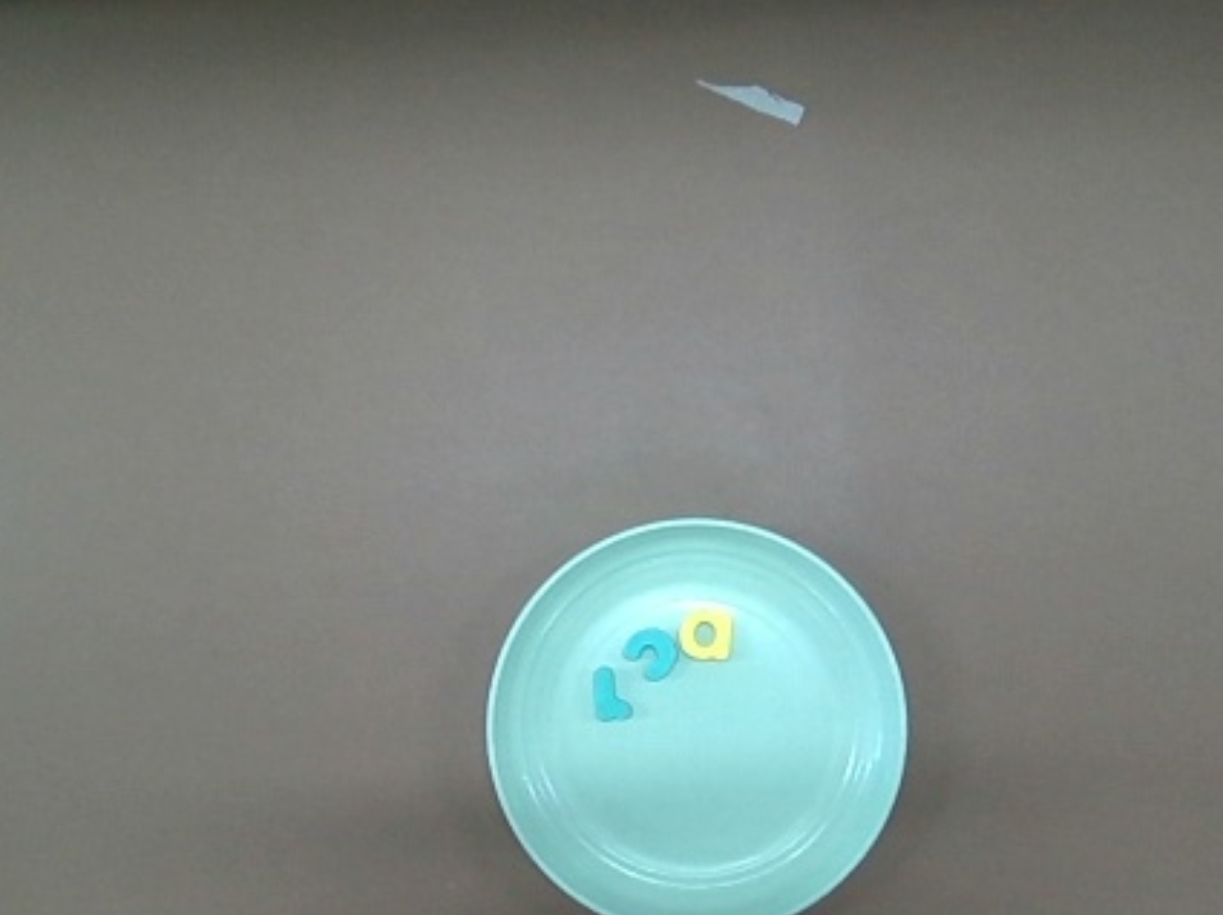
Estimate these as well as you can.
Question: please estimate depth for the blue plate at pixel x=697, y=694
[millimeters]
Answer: 544

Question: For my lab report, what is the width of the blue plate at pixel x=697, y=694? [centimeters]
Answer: 19.7

